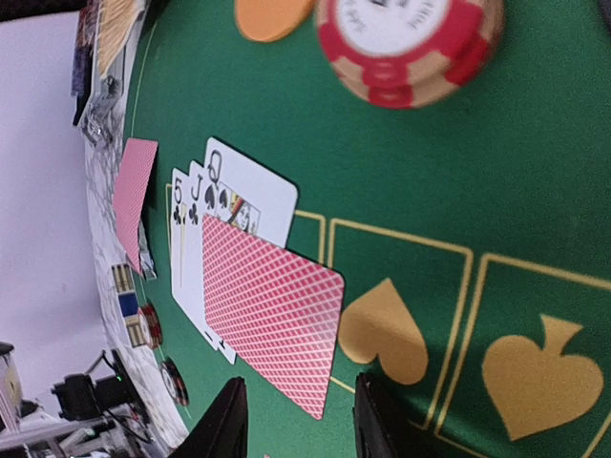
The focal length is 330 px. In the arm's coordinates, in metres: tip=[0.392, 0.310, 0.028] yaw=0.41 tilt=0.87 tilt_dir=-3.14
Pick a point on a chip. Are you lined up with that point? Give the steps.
Chip: pixel (380, 43)
Where the gripper would land if lowered vertically: (333, 374)
Gap right in the picture ≈ 0.028 m
Gap up in the picture ≈ 0.092 m
Picture right, in the arm's axes = (cos(yaw), sin(yaw)) = (cos(0.41), sin(0.41)) = (0.917, 0.399)
Picture up, in the arm's axes = (-sin(yaw), cos(yaw)) = (-0.399, 0.917)
Move = gap right × picture right + gap up × picture up = 0.028 × (0.917, 0.399) + 0.092 × (-0.399, 0.917) = (-0.011, 0.096) m
Target = tip + move = (0.392, 0.310) + (-0.011, 0.096) = (0.381, 0.406) m
Distance to move = √((-0.011)² + 0.096²) = 0.097 m
Lined up (within 0.02 m)? 0.097 ≥ 0.02, so no
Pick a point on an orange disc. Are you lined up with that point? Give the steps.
Orange disc: pixel (265, 21)
Where the gripper would land if lowered vertically: (333, 374)
Gap right in the picture ≈ -0.027 m
Gap up in the picture ≈ 0.122 m
Picture right, in the arm's axes = (cos(yaw), sin(yaw)) = (cos(0.41), sin(0.41)) = (0.917, 0.399)
Picture up, in the arm's axes = (-sin(yaw), cos(yaw)) = (-0.399, 0.917)
Move = gap right × picture right + gap up × picture up = -0.027 × (0.917, 0.399) + 0.122 × (-0.399, 0.917) = (-0.073, 0.101) m
Target = tip + move = (0.392, 0.310) + (-0.073, 0.101) = (0.319, 0.411) m
Distance to move = √((-0.073)² + 0.101²) = 0.125 m
Lined up (within 0.02 m)? 0.125 ≥ 0.02, so no
